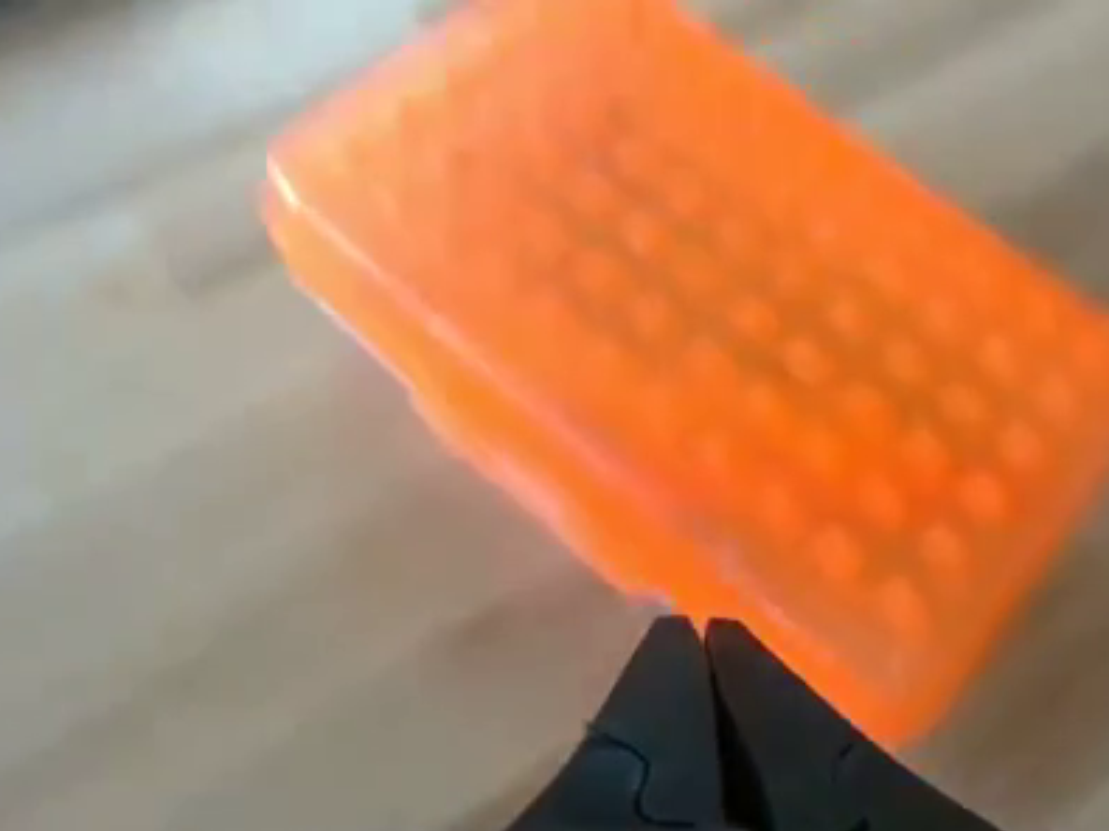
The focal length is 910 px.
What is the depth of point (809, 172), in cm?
23.5
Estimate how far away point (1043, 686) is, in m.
0.259
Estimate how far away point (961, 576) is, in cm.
20.0
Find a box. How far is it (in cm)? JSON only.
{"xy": [711, 352], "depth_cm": 21.3}
